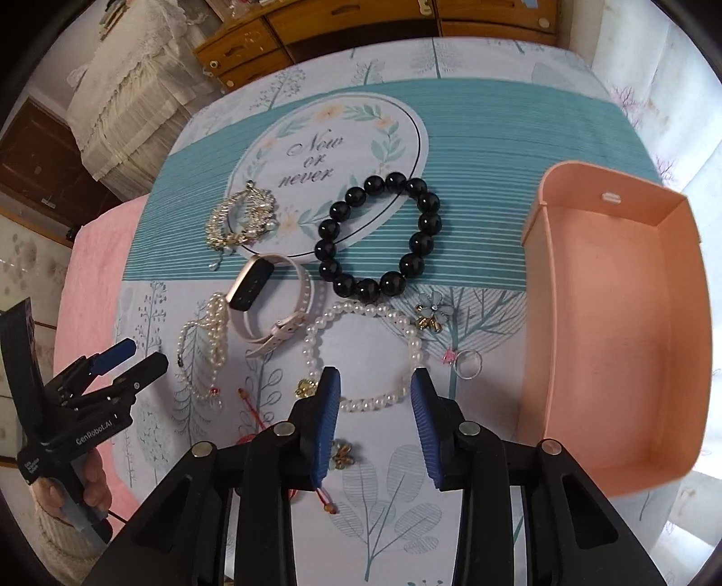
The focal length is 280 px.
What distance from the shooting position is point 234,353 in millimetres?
197

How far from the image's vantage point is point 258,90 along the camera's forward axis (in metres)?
0.296

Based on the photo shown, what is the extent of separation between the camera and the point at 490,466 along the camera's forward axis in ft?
0.201

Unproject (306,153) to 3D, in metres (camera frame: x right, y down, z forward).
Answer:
(-0.062, -0.146, 0.223)

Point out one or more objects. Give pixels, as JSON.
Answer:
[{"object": "wooden dresser", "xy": [361, 27]}, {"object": "ring", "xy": [467, 363]}, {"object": "pink smart band", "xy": [270, 302]}, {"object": "gold chain bracelet", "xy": [241, 221]}, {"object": "white pearl bracelet", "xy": [361, 352]}, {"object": "pearl necklace", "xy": [208, 347]}]

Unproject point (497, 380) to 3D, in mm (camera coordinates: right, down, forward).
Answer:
(72, 40, 144)

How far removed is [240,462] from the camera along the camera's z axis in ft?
0.222

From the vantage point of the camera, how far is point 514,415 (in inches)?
5.38

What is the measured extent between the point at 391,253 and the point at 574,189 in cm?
13.0

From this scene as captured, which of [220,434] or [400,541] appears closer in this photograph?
[400,541]

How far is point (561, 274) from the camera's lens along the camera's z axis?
0.459ft

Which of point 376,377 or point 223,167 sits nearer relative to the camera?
point 376,377

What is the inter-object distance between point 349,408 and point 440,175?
6.79 inches

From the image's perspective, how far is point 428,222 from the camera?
16.2 cm

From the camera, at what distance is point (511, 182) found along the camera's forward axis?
165mm

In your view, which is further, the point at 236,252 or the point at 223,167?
the point at 223,167

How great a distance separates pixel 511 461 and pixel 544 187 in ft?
0.422

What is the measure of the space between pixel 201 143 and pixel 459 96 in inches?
14.29
